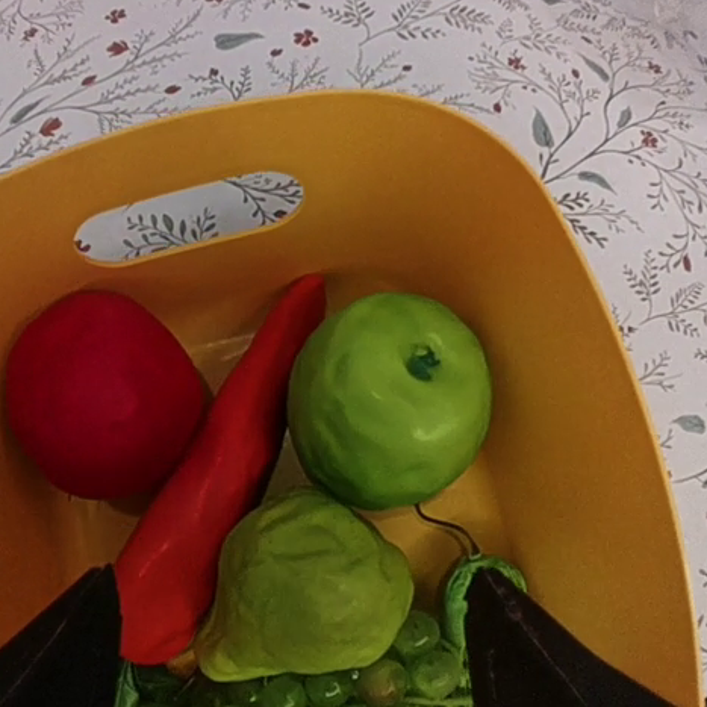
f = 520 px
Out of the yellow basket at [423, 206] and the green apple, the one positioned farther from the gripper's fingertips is the yellow basket.
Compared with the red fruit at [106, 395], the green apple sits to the right in the photo.
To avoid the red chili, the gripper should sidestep right.
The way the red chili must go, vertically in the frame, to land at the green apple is up.
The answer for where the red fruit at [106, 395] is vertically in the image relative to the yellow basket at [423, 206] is down.
